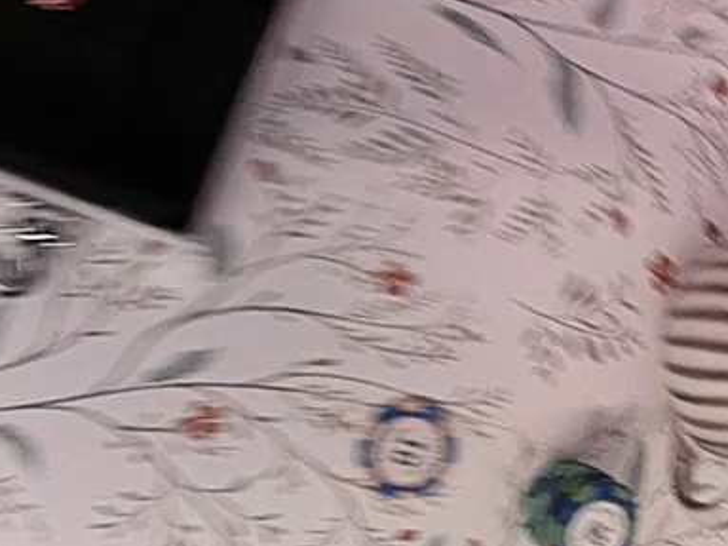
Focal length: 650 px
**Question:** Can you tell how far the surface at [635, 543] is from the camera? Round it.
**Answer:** Approx. 27 cm

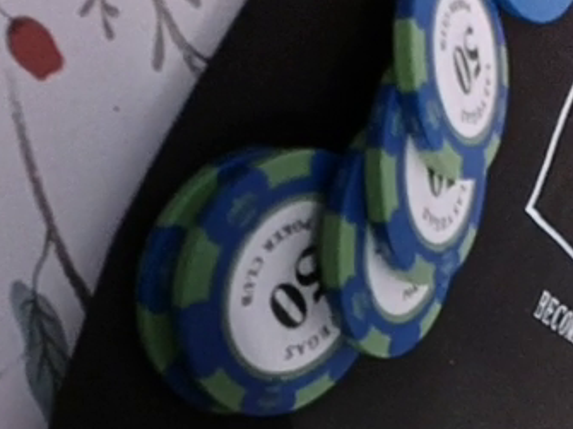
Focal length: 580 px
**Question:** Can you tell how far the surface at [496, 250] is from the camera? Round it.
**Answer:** Approx. 12 cm

